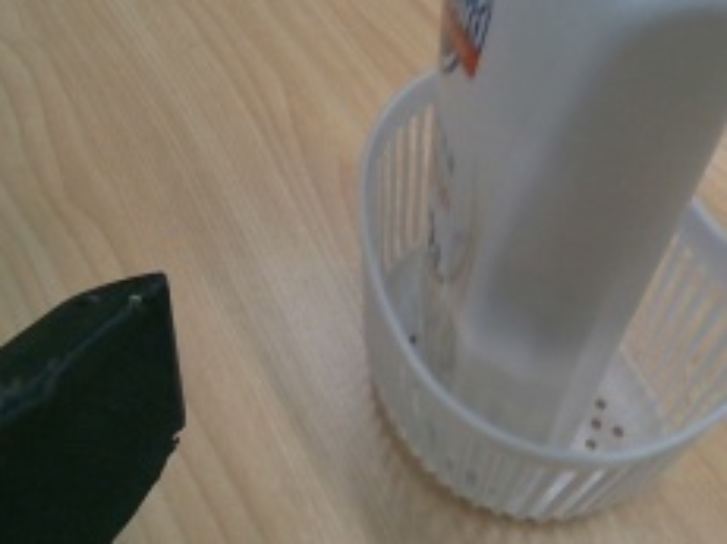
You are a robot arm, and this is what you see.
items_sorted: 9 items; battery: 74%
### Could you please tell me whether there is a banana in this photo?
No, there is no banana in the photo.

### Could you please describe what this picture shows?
A white bottle with a partly visible label stands in a white slatted plastic basket on a light wood-grain surface, with a dark object at the lower left.

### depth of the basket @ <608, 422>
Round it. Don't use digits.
twenty-four centimetres

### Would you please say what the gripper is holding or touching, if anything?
Nothing that can be seen.

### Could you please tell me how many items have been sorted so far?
9 items

